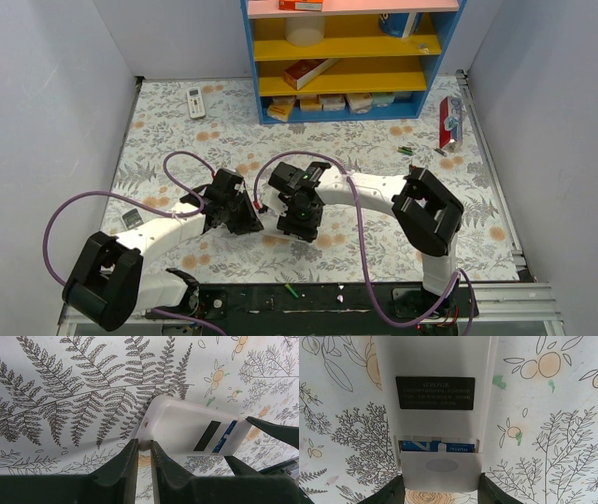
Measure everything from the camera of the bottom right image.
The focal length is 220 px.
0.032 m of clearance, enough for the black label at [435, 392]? Yes
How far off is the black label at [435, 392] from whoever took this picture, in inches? I'd estimate 4 in.
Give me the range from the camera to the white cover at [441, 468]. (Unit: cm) Estimated at 13 cm.
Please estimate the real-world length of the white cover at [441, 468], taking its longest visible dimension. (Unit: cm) 5 cm or so.
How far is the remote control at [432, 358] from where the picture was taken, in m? It's roughly 0.10 m from the lens.
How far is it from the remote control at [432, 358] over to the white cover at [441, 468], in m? Somewhere around 0.06 m.
